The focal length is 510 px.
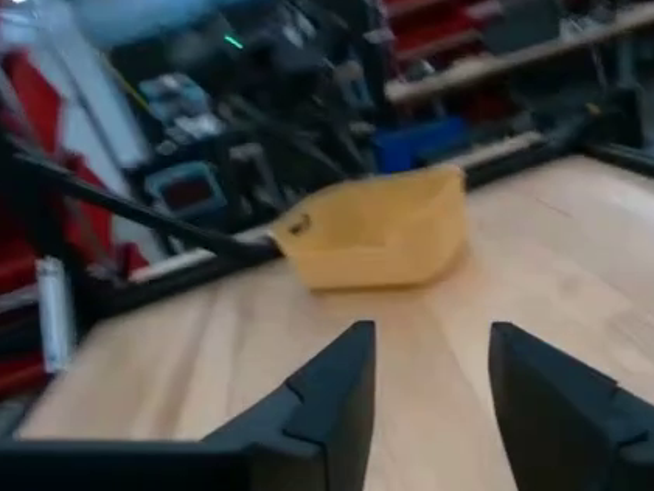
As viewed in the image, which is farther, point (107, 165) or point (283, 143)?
point (107, 165)

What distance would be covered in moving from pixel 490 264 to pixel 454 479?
0.252 meters

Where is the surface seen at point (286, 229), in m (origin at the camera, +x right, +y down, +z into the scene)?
(-0.044, -0.018, 0.586)

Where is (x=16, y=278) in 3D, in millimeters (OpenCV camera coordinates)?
(-963, 106, 1699)

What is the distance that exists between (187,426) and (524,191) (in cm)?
47.1

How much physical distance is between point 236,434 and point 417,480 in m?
0.260

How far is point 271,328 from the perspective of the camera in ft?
1.748

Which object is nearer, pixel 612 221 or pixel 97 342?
pixel 612 221

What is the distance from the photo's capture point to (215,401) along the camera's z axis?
44.4 centimetres

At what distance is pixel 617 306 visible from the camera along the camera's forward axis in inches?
14.01

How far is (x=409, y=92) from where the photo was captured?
255.3cm

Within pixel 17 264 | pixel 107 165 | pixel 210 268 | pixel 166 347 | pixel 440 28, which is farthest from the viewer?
pixel 107 165

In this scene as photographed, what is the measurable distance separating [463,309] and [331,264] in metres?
0.155

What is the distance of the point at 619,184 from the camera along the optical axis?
0.544 m

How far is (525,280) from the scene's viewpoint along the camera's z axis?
43.6 centimetres

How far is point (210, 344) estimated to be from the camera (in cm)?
55.0

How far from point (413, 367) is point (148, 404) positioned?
25.4 centimetres

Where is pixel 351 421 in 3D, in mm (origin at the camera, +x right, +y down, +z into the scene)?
(4, 25, 72)

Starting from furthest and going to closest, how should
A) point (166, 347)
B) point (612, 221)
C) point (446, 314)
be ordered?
point (166, 347), point (612, 221), point (446, 314)

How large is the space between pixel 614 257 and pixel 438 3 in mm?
2595

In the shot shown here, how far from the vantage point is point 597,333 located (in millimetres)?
338

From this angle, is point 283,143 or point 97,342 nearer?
point 283,143

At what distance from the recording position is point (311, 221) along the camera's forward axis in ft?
2.024
